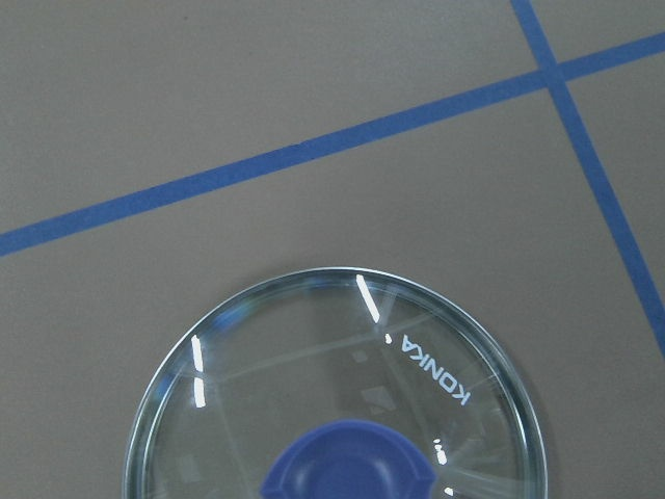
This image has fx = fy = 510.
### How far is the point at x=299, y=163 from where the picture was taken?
About 0.247 meters.

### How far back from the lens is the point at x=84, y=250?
About 0.232 meters.

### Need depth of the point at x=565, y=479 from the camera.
About 0.229 meters.

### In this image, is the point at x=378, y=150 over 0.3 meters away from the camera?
No.

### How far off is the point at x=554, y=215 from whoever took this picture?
About 0.251 meters.

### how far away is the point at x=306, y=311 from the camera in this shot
About 0.236 meters.

